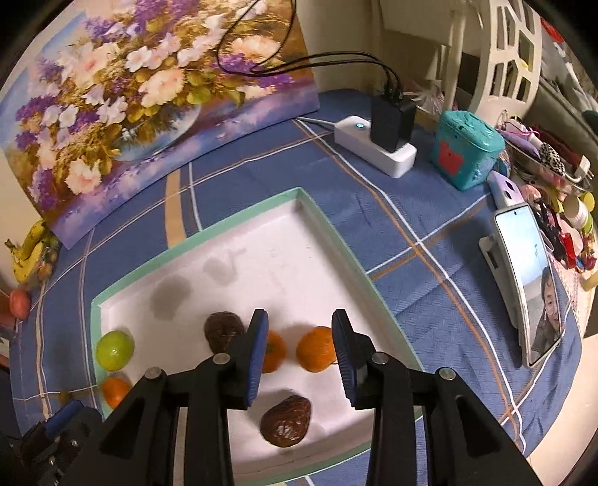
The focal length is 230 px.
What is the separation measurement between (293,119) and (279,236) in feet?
0.821

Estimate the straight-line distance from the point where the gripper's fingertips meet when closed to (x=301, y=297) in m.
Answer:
0.070

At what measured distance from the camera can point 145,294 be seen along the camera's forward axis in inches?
8.67

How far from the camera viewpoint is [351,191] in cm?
24.9

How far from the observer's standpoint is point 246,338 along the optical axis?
88 mm

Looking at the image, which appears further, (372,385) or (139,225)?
(139,225)

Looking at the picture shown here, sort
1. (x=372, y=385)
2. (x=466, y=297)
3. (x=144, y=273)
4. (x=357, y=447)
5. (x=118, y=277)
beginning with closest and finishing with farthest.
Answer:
(x=372, y=385), (x=357, y=447), (x=466, y=297), (x=144, y=273), (x=118, y=277)

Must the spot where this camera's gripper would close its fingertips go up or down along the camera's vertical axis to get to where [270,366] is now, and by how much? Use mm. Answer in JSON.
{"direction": "down", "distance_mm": 44}

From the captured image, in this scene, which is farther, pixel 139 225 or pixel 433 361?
pixel 139 225

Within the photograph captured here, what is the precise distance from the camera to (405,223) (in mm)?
221

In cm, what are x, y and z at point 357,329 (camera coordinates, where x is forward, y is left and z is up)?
(17.9, -4.9, -6.1)

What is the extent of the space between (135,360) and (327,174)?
0.314m

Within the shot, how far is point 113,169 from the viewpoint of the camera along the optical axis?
0.270 meters

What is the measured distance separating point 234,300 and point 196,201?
150mm

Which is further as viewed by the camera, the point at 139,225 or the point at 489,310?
the point at 139,225

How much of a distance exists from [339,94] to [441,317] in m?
0.468

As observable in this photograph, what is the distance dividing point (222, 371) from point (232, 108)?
1.213ft

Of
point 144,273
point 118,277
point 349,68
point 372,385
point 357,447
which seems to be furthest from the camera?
point 349,68

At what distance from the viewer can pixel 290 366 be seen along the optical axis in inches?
6.75

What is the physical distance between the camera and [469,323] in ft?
0.533

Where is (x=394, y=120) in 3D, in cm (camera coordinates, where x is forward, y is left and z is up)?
(20.1, -10.5, 14.8)

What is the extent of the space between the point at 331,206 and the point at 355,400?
8.16 inches

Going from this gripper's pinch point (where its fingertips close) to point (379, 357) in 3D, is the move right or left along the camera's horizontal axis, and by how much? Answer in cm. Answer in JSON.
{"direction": "right", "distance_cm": 2.9}

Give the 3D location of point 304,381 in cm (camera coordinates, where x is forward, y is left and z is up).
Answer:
(16.4, -0.5, -10.0)

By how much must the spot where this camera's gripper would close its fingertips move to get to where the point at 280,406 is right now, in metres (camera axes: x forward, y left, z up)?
(0.009, 0.013, -0.071)

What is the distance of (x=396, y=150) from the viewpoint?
239 millimetres

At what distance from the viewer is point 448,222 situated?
215 millimetres
